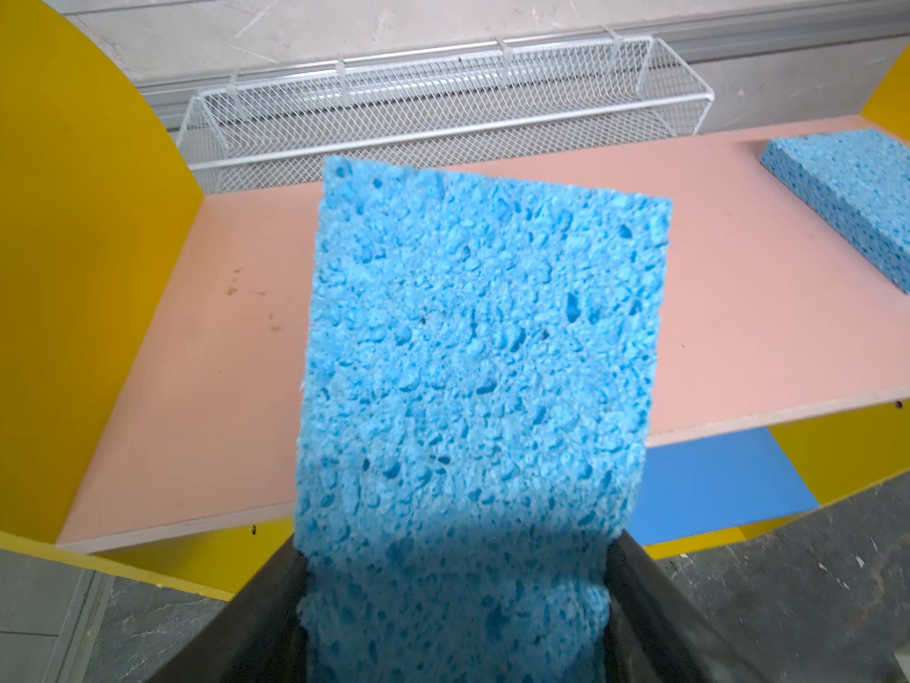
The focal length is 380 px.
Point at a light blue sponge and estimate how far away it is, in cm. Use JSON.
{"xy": [487, 297], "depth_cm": 7.9}
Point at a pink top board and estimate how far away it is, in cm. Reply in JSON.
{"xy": [790, 333], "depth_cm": 17.4}
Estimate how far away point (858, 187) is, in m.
0.22
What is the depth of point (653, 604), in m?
0.07
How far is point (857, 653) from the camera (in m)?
0.41
